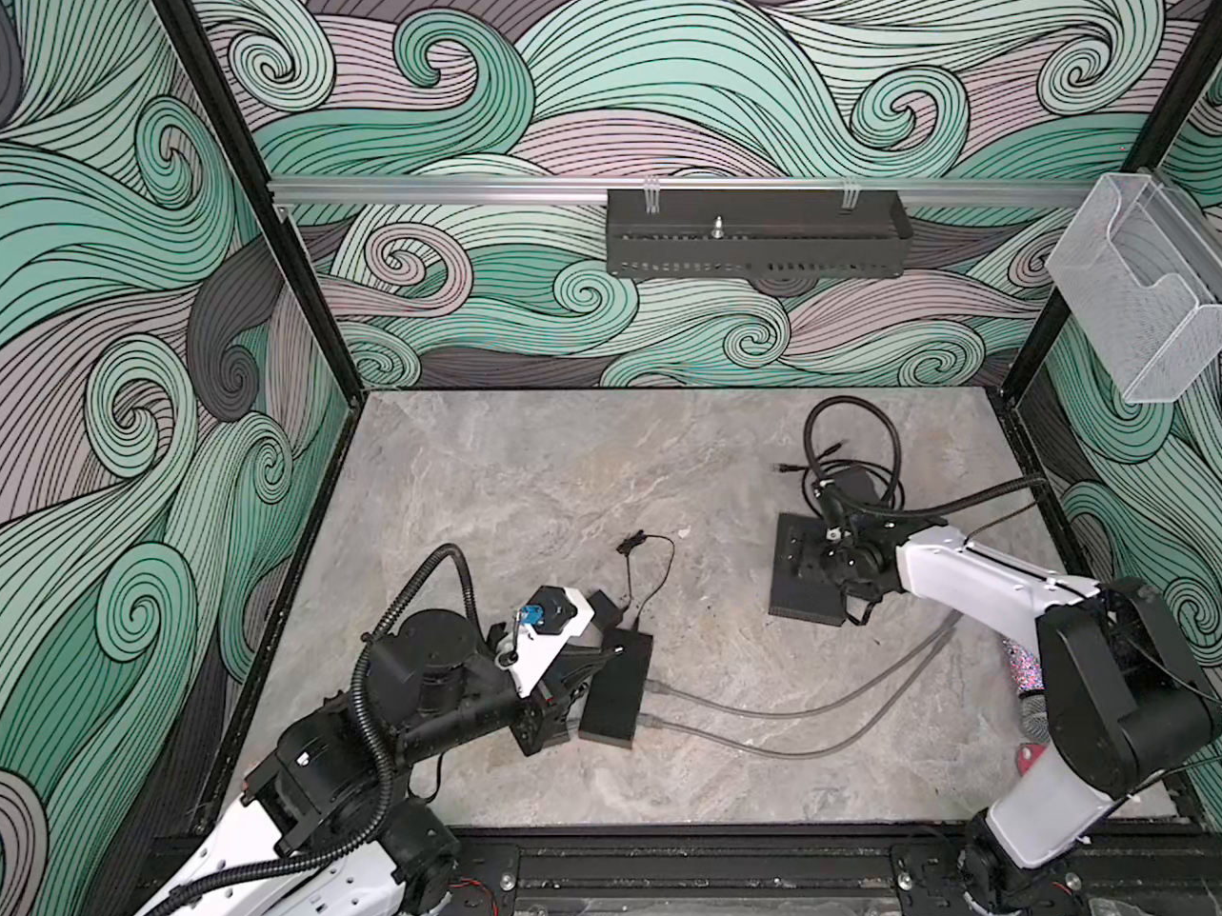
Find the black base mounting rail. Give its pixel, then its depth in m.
(497, 880), 0.746 m
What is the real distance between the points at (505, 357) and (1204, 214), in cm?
103.7
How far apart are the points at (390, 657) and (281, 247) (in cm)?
79.3
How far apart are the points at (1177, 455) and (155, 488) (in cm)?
126.0
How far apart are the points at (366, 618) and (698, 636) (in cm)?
45.9
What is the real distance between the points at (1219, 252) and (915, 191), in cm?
36.1
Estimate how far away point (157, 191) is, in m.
0.795
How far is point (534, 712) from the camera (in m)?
0.579
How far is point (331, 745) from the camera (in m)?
0.486
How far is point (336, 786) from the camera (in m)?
0.467
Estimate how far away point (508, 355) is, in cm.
125.0
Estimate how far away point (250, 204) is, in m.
0.976
